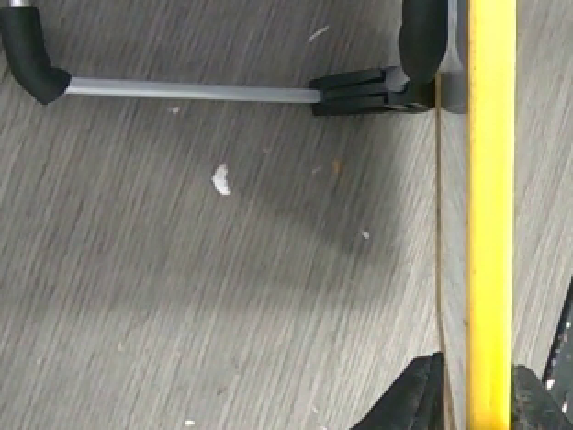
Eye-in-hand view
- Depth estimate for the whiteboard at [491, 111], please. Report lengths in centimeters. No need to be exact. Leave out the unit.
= 10
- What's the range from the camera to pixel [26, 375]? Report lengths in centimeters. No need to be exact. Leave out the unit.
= 25
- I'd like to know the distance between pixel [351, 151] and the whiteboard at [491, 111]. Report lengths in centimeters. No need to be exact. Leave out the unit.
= 21
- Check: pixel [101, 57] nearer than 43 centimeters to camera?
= Yes
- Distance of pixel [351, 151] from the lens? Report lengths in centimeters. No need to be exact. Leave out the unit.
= 31
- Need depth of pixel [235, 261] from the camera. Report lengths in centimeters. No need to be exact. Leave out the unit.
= 29
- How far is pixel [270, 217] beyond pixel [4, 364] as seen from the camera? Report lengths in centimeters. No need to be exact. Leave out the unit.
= 4
